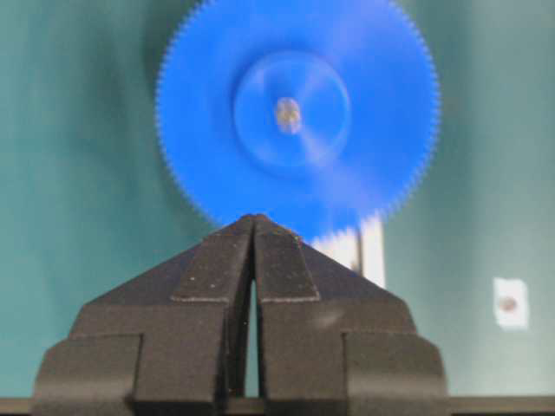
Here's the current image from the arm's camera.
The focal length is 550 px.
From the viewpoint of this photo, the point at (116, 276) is 363 millimetres away.
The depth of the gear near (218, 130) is 284 millimetres.
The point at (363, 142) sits 276 millimetres from the camera.
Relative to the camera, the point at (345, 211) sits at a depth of 284 millimetres.
